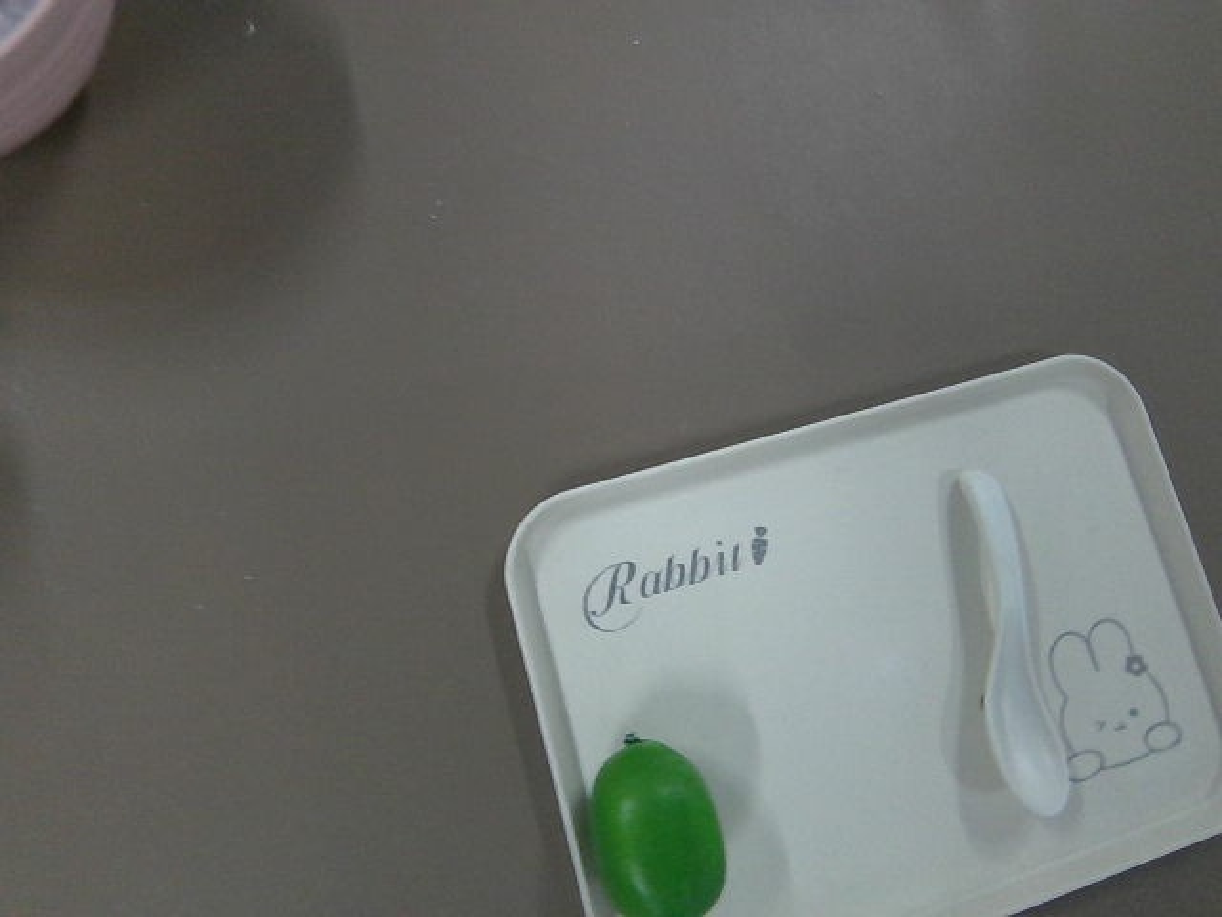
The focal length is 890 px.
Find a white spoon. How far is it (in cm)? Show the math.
Location: (1028, 749)
Endpoints: (966, 471), (1043, 814)
Span in the image = sqrt((1043 - 966)^2 + (814 - 471)^2) = 352 px
Actual span ≈ 15.1 cm
Distance = focal length * actual span / span in the image = 890 * 15.1 / 352 = 38.2 cm
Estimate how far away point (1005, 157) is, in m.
0.445
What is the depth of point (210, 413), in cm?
37.9
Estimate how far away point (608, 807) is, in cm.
33.7
